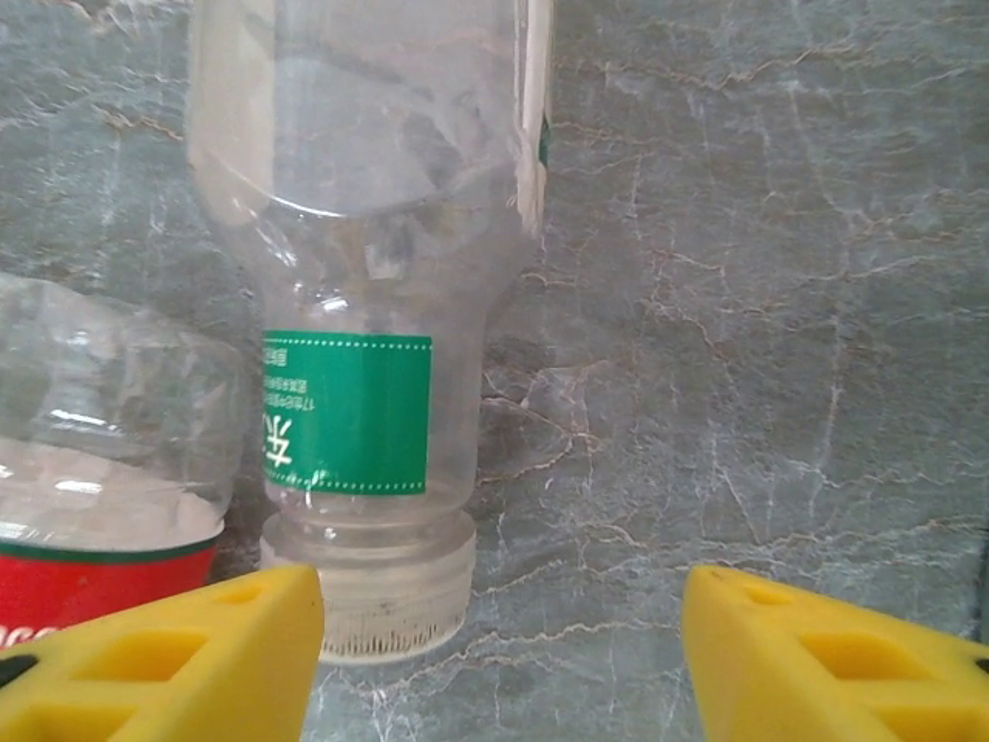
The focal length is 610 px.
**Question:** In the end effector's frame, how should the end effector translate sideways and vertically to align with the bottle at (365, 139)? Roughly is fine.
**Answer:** left by 2 centimetres and up by 6 centimetres

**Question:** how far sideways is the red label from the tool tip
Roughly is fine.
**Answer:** left by 7 centimetres

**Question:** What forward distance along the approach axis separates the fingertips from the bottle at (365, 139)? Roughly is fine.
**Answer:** 3 centimetres

